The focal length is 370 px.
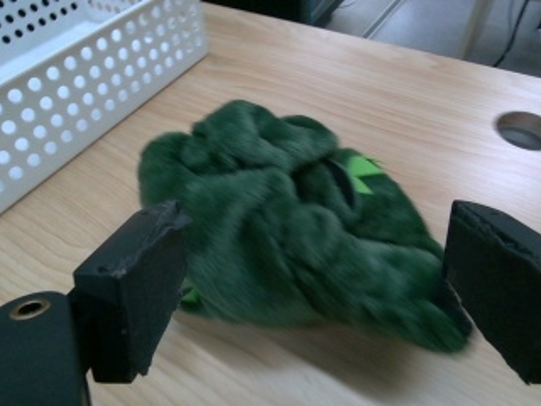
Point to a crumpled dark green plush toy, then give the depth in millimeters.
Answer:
(300, 229), 157 millimeters

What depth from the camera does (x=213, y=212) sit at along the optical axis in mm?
167

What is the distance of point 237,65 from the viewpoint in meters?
0.382

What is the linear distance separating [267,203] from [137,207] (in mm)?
144

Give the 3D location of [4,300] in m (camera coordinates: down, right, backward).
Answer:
(0.060, -0.164, -0.232)

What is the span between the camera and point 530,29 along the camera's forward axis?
5.212 feet

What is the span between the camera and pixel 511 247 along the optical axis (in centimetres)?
7.2

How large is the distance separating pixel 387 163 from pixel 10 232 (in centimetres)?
27.7

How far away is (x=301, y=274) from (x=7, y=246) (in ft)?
0.712

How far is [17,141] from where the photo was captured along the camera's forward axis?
261 mm

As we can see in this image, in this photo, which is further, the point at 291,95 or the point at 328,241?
the point at 291,95

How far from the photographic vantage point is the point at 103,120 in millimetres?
315

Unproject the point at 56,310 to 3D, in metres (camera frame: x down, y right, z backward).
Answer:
(0.018, -0.036, -0.063)

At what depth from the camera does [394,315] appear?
14.5 cm

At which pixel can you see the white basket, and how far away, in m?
(12,127), 0.255 m

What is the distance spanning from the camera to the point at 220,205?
0.543 ft

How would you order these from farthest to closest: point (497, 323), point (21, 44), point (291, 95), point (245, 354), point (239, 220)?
point (21, 44)
point (291, 95)
point (245, 354)
point (239, 220)
point (497, 323)

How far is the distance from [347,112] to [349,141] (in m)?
0.038

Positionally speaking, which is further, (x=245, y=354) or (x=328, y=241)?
(x=245, y=354)
